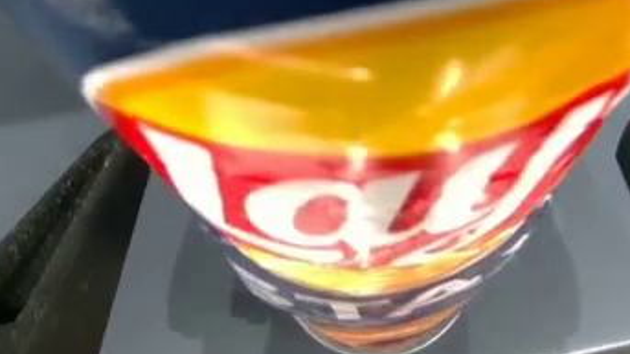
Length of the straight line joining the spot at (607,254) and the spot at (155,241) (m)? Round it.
~0.16 m

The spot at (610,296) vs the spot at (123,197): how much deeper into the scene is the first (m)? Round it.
~0.09 m

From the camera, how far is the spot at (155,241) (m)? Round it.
~0.22 m

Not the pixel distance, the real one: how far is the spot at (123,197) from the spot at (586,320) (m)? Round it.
~0.16 m

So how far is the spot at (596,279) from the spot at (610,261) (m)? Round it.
~0.01 m

